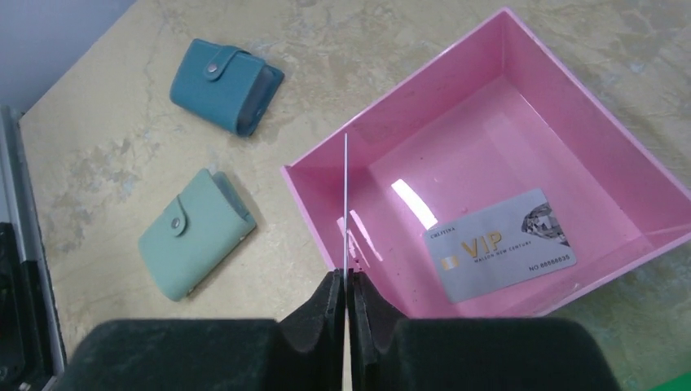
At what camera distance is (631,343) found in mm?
208

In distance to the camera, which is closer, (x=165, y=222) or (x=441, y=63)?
(x=441, y=63)

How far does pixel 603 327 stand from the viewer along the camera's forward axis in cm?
21.4

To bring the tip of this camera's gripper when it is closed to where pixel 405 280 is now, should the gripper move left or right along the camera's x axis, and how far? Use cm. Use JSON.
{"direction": "right", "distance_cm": 4.1}

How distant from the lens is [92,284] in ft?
1.275

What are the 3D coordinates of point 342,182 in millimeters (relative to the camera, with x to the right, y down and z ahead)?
(-7, -13, 271)

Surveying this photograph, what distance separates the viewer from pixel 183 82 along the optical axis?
0.357 m

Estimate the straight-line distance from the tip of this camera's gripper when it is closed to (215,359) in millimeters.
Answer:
117

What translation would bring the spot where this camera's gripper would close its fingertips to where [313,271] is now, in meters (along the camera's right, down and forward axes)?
(-0.029, 0.024, 0.147)

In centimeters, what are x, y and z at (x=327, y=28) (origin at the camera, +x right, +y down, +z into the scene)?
(-2.3, -16.4, 33.6)

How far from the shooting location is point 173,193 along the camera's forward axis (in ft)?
1.211

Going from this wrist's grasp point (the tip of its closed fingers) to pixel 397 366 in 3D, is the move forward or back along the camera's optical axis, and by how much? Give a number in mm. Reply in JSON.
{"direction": "back", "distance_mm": 115}

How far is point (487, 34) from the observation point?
212 mm

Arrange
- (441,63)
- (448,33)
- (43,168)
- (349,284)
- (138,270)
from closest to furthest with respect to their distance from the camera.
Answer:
(349,284) < (441,63) < (448,33) < (138,270) < (43,168)

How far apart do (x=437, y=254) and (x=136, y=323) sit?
0.773 feet

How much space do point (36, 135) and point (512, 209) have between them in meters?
0.612

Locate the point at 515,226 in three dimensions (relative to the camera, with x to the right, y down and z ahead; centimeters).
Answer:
(11.1, 1.8, 23.8)

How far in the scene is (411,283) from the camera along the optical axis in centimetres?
25.6

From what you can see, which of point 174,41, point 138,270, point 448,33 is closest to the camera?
point 448,33

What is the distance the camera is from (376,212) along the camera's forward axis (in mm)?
277

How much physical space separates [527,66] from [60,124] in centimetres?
56.4

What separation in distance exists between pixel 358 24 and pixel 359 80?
5.7 centimetres

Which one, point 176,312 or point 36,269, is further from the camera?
point 36,269

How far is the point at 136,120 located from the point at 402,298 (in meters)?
0.371

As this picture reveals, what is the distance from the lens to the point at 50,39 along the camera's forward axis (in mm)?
474

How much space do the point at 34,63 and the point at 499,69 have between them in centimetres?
60.8

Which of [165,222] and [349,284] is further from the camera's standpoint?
[165,222]
